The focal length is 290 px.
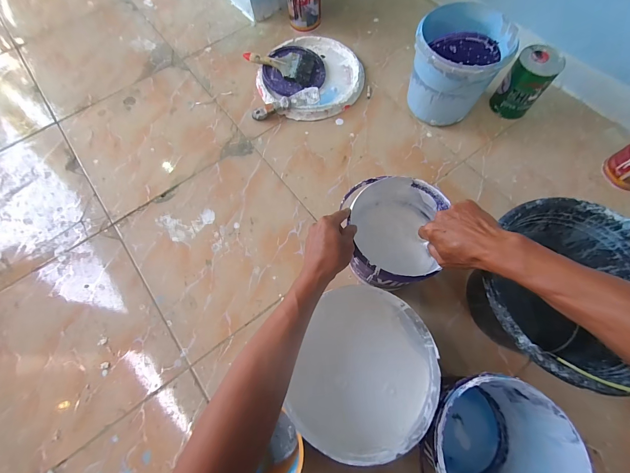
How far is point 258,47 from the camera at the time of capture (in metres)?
0.895

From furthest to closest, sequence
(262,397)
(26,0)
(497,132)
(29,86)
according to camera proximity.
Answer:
(26,0) > (29,86) > (497,132) > (262,397)

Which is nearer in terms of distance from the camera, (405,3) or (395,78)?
(395,78)

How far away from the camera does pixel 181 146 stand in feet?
2.561

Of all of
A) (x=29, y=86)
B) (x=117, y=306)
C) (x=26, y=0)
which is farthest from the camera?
(x=26, y=0)

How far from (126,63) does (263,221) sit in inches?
27.71

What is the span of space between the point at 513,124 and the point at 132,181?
102.1cm

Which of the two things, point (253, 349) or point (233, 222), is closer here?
point (253, 349)

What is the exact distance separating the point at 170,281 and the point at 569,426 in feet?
2.420

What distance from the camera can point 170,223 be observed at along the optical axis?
701 millimetres

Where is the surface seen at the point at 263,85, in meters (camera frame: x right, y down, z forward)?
(-0.147, -0.435, 0.825)

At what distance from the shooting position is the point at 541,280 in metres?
0.308

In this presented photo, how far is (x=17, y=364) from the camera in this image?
606mm

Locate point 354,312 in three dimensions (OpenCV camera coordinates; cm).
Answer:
(7.2, 13.8, 51.9)

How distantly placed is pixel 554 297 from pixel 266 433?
32.7 centimetres

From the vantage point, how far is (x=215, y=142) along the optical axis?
78.3cm

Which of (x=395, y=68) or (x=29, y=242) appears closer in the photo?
(x=29, y=242)

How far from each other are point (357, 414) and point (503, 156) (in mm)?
710

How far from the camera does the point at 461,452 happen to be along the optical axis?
0.517m

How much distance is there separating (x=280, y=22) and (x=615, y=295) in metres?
1.092

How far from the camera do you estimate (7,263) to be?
0.678 m

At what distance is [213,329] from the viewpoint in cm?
61.3

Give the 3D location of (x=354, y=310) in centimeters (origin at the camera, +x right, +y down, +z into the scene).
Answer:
(7.2, 13.4, 52.0)
